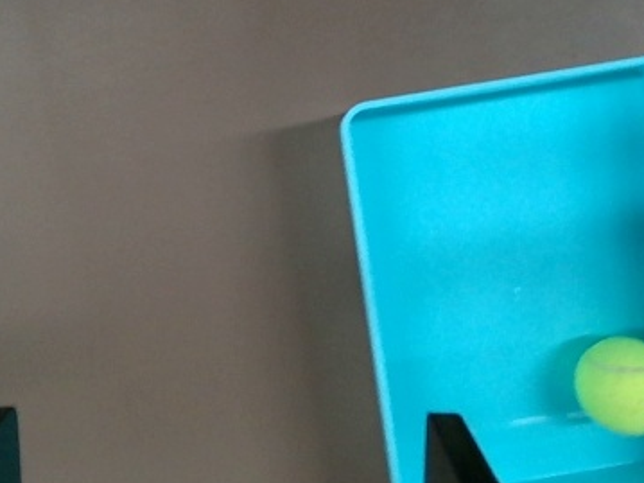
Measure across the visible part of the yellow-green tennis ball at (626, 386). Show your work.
Actual span ≈ 6.7 cm
Edge pixels: (626, 336), (626, 437)
Span in pixels = 437 − 336 = 101 px
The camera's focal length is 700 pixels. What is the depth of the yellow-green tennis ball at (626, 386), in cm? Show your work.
Distance = focal length × actual span / span in pixels = 700 × 6.7 / 101 = 46.4 cm
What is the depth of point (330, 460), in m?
0.52
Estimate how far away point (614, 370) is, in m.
0.47
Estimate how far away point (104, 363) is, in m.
0.50
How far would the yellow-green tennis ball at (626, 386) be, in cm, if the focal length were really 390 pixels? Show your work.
Distance = focal length × actual span / span in pixels = 390 × 6.7 / 101 = 25.9 cm
